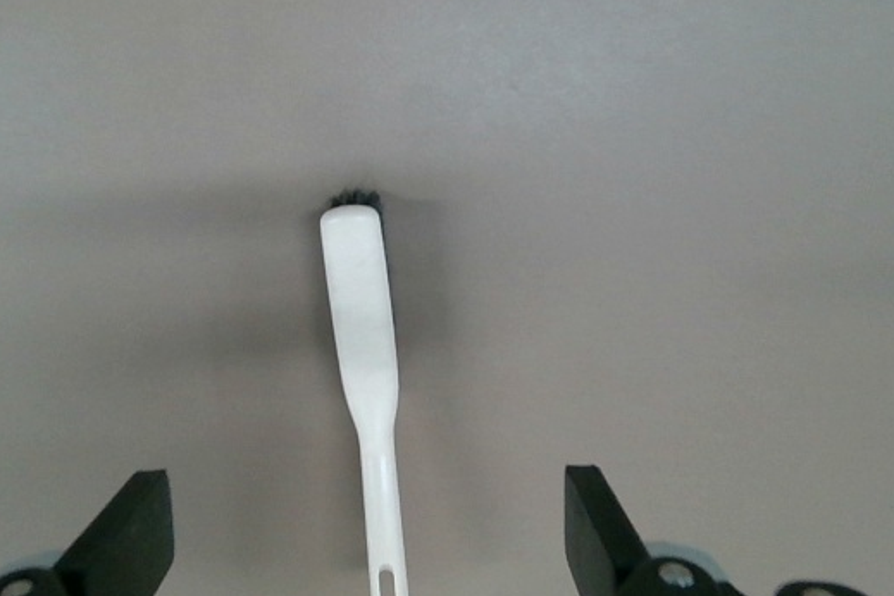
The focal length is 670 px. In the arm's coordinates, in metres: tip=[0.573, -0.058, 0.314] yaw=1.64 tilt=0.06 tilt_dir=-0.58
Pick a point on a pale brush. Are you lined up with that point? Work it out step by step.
Pale brush: at (360, 302)
Where the gripper would land: (408, 247)
Error right in the image ≈ -0.030 m
Error up in the image ≈ -0.030 m
Image right, in the arm's axes = (cos(yaw), sin(yaw)) = (cos(1.64), sin(1.64)) = (-0.069, 0.998)
Image up, in the arm's axes = (-sin(yaw), cos(yaw)) = (-0.998, -0.069)
Move = error right · image right + error up · image up = -0.030 · (-0.069, 0.998) + (-0.030) · (-0.998, -0.069) = (0.032, -0.028) m
Goal = tip + move = (0.573, -0.058) + (0.032, -0.028) = (0.605, -0.086) m
Distance to move = √(0.032² + (-0.028)²) = 0.043 m
Lined up (within 0.02 m)? 0.043 ≥ 0.02, so no
